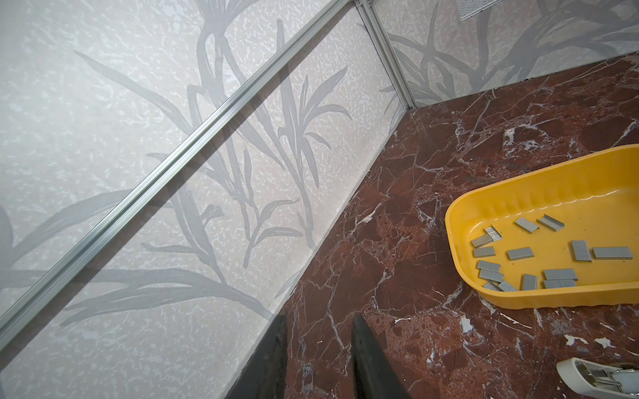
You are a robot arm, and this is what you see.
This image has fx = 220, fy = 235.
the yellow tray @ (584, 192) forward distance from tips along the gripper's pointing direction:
217 mm.
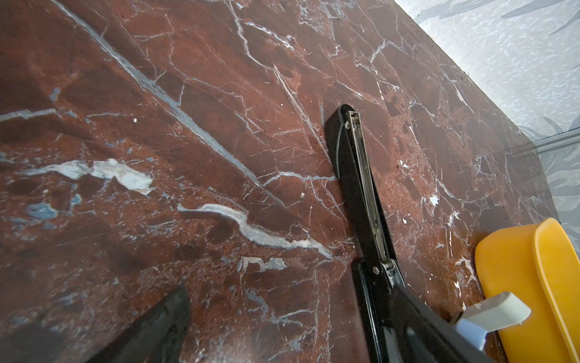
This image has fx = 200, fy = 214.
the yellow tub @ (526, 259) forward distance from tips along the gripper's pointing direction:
105 mm.
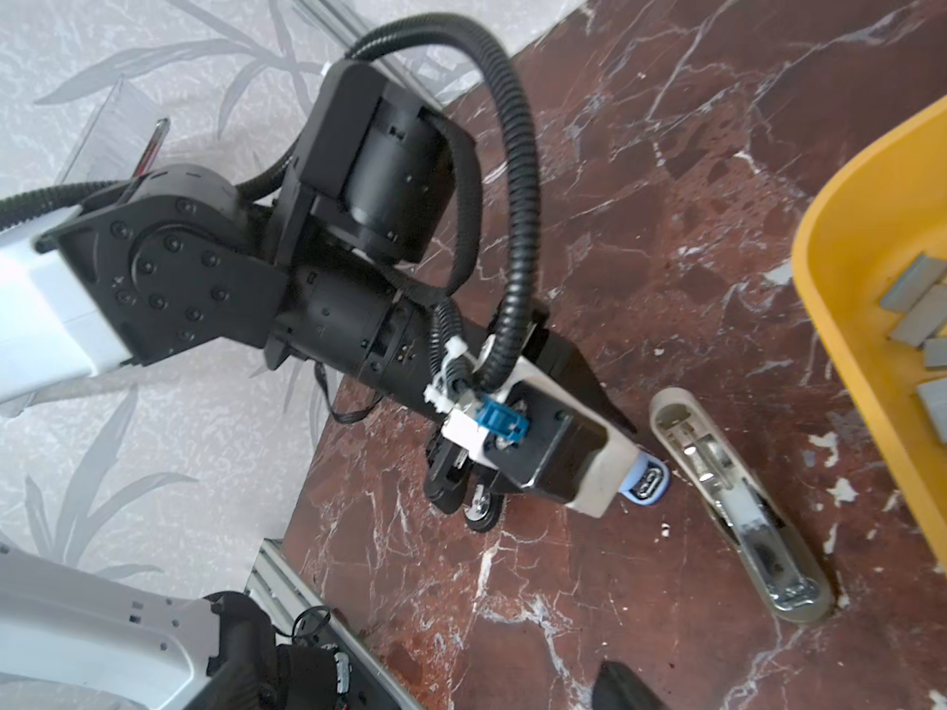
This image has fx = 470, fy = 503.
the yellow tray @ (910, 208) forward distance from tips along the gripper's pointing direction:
166 mm.
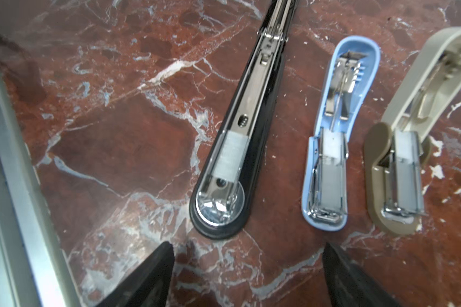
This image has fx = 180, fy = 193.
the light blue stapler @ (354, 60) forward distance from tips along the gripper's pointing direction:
64 mm.
